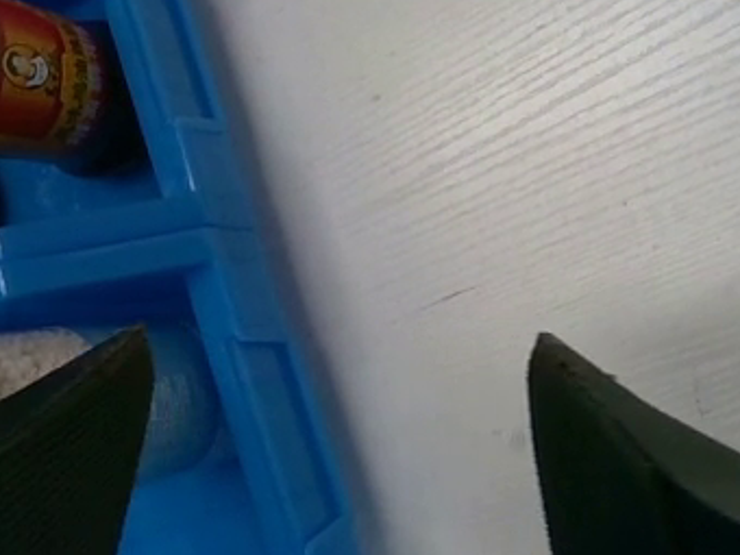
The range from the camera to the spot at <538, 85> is 295 mm.
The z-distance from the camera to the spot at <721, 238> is 269 mm.
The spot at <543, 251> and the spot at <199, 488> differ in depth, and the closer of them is the spot at <543, 251>.
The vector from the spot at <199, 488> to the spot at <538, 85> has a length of 210 mm.
